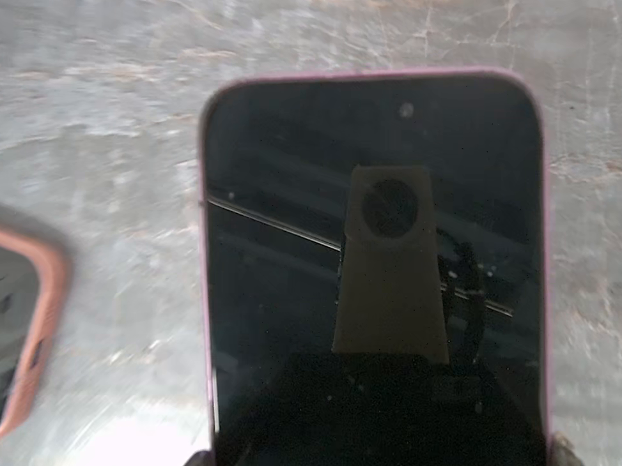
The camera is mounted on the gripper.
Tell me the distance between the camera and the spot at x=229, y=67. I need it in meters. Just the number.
0.180
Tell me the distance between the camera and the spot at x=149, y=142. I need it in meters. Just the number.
0.185
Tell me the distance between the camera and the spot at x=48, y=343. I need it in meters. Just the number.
0.189
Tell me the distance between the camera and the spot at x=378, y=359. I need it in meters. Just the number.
0.086
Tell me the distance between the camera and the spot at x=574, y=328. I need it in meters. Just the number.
0.152
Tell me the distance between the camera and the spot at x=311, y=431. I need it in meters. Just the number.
0.087
